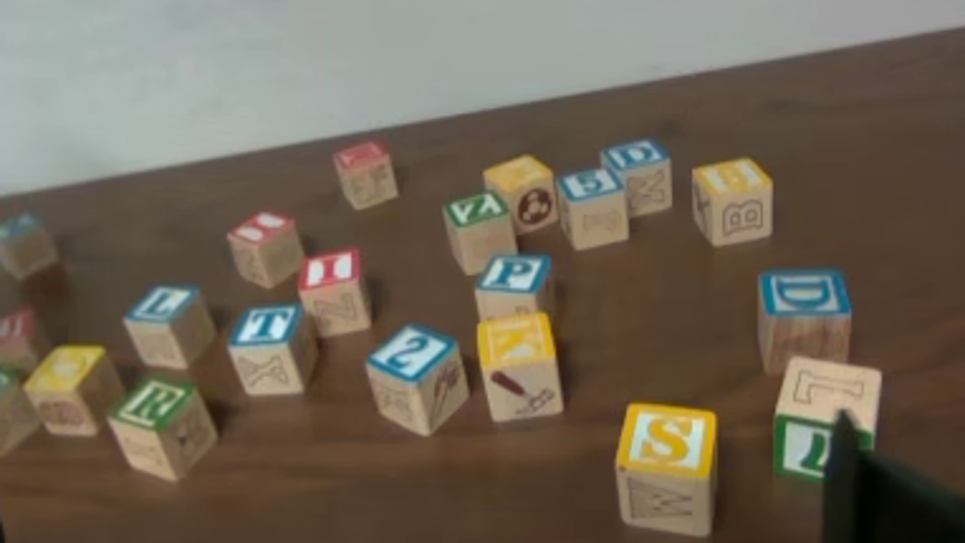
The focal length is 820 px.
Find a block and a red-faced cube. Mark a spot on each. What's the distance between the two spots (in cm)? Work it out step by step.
Block: at (670, 435), depth ≈ 27.7 cm
Red-faced cube: at (334, 294), depth ≈ 40.3 cm
Difference in the image plane ≈ 13.0 cm
Depth difference = 40.3 - 27.7 = 12.6 cm
Distance = √(difference in the image plane² + depth difference²) = √(13.0² + 12.6²) = 18.1 cm
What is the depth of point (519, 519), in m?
0.30
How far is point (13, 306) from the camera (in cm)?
51.4
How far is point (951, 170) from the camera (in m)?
0.43
